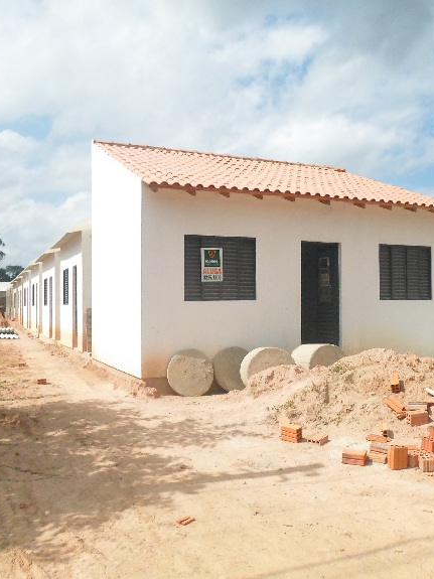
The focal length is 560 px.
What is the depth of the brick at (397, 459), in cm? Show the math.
Edge pixels: (397, 444), (397, 470)
Physical size ≈ 22.5 cm
Apparent size = 470 − 444 = 26 px
Depth = focal length × physical size ÷ apparent size = 560 × 22.5 ÷ 26 = 484.6 cm
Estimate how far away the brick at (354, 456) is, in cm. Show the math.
Edge pixels: (341, 456), (368, 458)
Physical size ≈ 23.4 cm
Apparent size = √((368 − 341)² + (458 − 456)²) = 27 px
Depth = focal length × physical size ÷ apparent size = 560 × 23.4 ÷ 27 = 485.3 cm
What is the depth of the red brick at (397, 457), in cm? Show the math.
Edge pixels: (397, 444), (397, 470)
Physical size ≈ 22.5 cm
Apparent size = 470 − 444 = 26 px
Depth = focal length × physical size ÷ apparent size = 560 × 22.5 ÷ 26 = 484.6 cm
